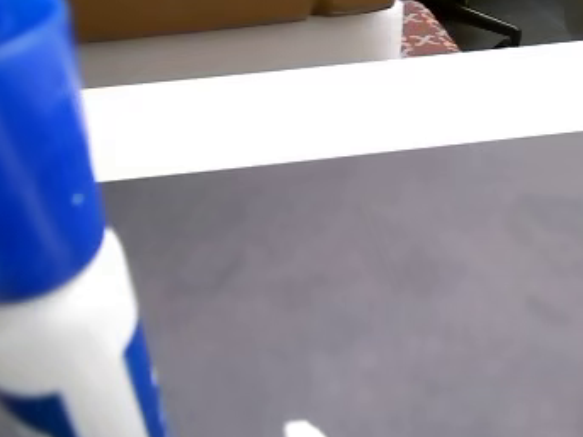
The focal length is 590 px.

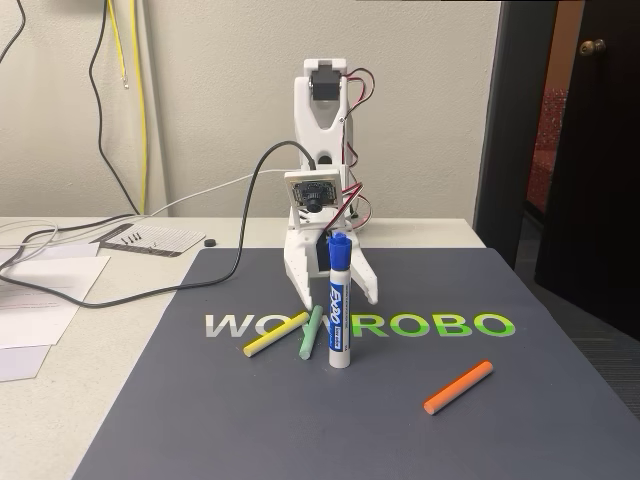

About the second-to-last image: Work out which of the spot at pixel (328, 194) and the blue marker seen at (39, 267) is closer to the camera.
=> That would be the blue marker seen at (39, 267).
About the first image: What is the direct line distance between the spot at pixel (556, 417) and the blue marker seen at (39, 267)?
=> About 133 mm apart.
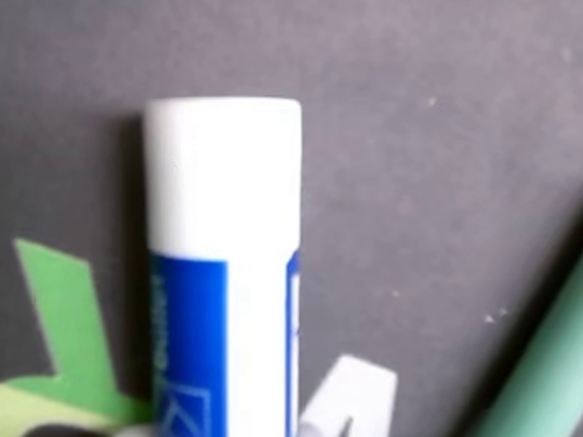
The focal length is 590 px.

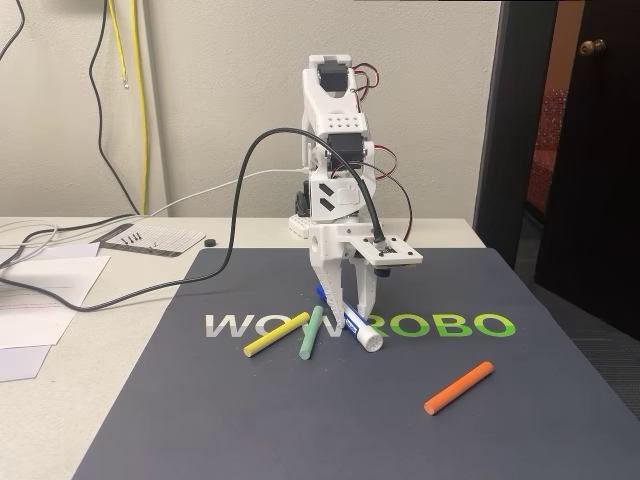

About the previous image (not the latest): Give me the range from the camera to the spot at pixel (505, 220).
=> Approximately 89 mm.
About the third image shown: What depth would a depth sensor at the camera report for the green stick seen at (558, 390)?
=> Approximately 85 mm.
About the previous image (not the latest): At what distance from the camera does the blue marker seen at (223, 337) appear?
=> The blue marker seen at (223, 337) sits about 66 mm away.
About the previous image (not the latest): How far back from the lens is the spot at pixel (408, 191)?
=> 86 mm, roughly.
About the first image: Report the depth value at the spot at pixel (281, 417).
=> The spot at pixel (281, 417) sits about 146 mm away.
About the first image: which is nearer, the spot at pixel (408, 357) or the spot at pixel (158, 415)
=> The spot at pixel (158, 415), I think.
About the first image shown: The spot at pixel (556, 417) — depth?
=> That's 145 mm.
